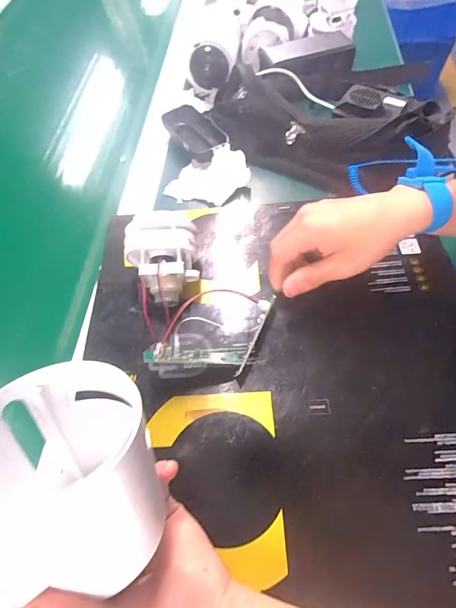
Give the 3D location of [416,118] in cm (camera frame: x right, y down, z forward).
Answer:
(20.9, -20.5, 38.9)

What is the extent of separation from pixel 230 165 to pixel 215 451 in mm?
330

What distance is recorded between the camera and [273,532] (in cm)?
25.5

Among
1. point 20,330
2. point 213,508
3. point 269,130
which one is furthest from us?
point 20,330

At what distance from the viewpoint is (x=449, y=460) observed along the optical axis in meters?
0.270

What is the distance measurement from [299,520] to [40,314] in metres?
1.158

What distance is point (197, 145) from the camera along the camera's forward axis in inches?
17.65

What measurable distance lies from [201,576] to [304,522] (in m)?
0.088

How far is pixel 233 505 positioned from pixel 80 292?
1.075m

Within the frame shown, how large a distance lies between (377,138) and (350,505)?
0.373 metres

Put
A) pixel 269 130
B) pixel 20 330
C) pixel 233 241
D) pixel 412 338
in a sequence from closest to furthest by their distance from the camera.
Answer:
pixel 412 338 → pixel 233 241 → pixel 269 130 → pixel 20 330

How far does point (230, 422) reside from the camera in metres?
0.293

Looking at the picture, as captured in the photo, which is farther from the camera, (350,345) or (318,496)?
(350,345)

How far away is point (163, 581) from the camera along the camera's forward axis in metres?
0.195

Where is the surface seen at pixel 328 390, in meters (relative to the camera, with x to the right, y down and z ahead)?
(0.087, 0.075, 0.304)

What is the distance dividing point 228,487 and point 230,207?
30.3 cm

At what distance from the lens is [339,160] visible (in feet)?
1.363

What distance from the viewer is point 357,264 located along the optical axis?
28.9cm

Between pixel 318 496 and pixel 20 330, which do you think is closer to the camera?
pixel 318 496

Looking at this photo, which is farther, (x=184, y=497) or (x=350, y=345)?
(x=350, y=345)

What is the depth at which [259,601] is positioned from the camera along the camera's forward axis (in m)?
0.214

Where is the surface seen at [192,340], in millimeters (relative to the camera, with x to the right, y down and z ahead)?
(-34, 34, 334)

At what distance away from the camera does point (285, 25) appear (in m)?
0.536
